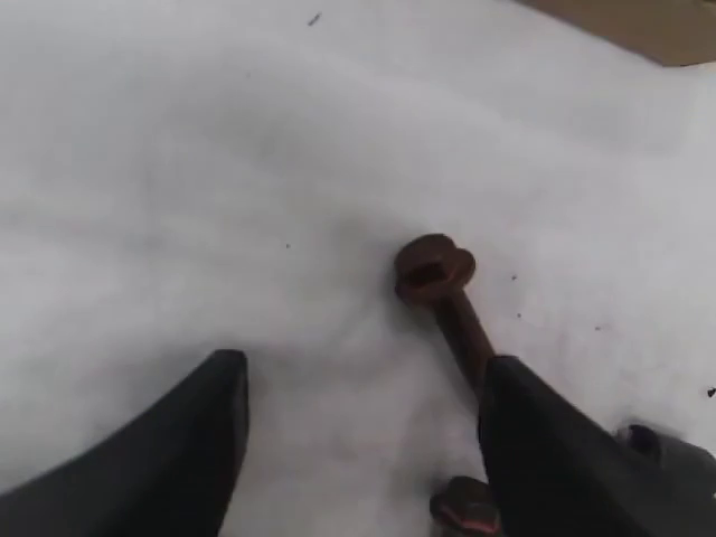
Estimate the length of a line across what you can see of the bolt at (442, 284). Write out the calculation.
Physical size ≈ 3.8 cm
Opposite edges: (409, 242), (493, 349)
Size in the image = √((493 − 409)² + (349 − 242)²) = 136 px
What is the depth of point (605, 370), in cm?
18.0
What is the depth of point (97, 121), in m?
0.11
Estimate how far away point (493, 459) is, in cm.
11.1
